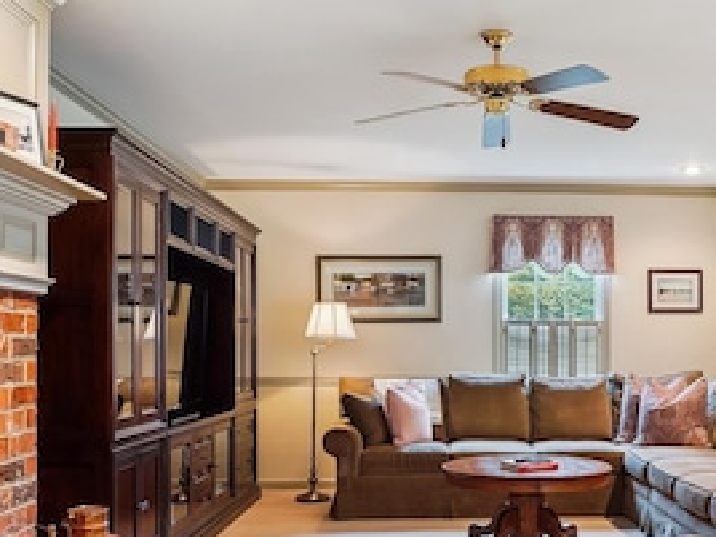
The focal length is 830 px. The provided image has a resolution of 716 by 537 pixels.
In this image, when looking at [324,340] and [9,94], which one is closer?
[9,94]

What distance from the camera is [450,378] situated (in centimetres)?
620

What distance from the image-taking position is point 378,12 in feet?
11.2

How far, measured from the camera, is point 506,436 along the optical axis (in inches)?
230

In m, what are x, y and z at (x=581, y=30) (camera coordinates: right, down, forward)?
(0.96, -1.00, 3.50)

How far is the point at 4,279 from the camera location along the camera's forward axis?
2916 millimetres

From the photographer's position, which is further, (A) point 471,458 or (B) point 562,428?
(B) point 562,428

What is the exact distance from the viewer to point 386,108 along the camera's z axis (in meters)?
4.73

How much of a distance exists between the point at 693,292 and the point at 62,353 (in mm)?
4817

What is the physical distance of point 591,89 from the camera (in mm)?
4290

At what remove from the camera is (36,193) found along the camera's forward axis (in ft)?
10.0

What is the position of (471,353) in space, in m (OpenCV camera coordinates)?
(0.94, 0.69, 6.59)

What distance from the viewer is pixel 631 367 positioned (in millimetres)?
6498

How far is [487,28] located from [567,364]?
3723 millimetres

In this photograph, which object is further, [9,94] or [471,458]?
[471,458]

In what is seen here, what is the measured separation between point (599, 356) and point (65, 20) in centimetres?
455

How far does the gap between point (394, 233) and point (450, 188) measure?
0.57 meters

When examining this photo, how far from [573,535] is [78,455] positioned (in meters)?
2.40

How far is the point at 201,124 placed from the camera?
5.26m

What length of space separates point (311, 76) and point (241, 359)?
8.02 feet

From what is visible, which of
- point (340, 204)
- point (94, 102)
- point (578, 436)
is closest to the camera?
point (94, 102)

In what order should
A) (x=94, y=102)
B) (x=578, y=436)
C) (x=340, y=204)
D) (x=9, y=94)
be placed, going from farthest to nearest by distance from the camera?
(x=340, y=204) > (x=578, y=436) > (x=94, y=102) > (x=9, y=94)

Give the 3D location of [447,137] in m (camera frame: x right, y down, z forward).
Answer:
(0.58, -0.80, 5.22)
